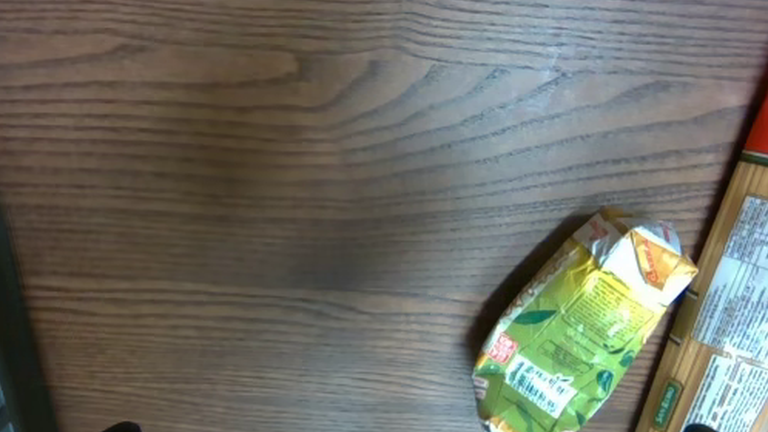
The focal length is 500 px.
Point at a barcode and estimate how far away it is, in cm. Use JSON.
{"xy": [546, 389], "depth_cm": 26.2}
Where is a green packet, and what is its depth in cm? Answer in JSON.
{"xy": [580, 318], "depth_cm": 24.3}
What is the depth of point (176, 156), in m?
0.262
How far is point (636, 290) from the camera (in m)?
0.229
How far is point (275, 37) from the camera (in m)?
0.244
